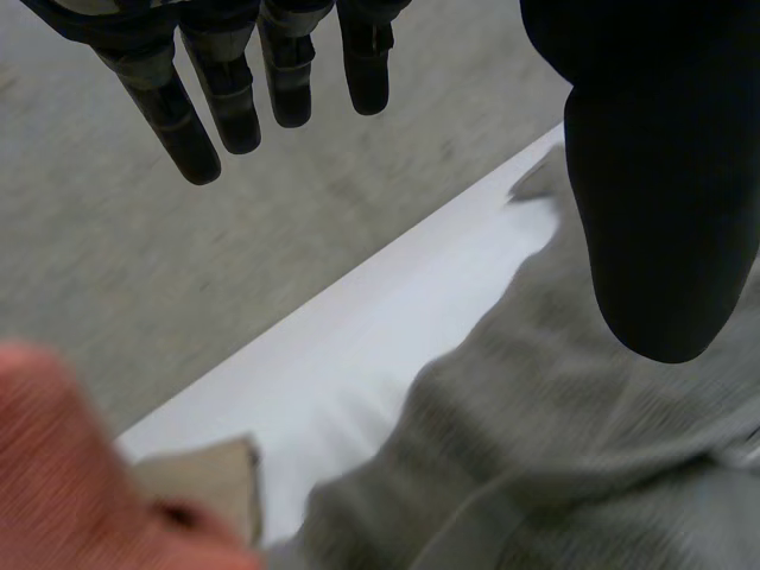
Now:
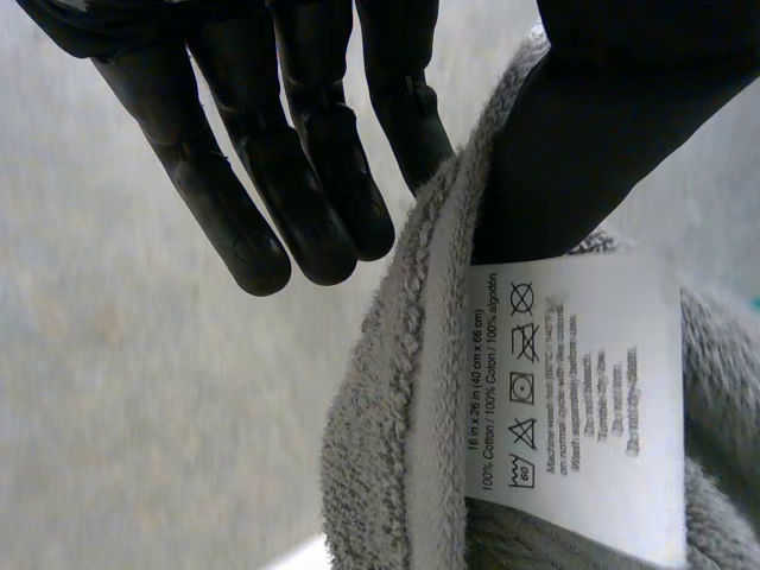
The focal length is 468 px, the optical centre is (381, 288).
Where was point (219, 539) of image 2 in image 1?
[188, 316]
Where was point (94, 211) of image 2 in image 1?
out of view
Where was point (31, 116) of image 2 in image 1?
out of view
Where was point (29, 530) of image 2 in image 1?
out of view
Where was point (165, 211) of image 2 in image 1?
out of view
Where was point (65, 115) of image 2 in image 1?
out of view
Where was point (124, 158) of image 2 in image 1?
out of view
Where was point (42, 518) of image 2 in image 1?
out of view
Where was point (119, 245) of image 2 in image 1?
out of view
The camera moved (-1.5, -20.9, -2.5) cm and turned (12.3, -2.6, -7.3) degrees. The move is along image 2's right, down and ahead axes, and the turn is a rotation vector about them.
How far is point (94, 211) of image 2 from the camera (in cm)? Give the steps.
Match in image 1: out of view, so can't triangulate
Depth ≈ 59.5 cm
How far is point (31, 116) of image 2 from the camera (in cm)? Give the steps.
Match in image 1: out of view, so can't triangulate
Depth ≈ 57.6 cm
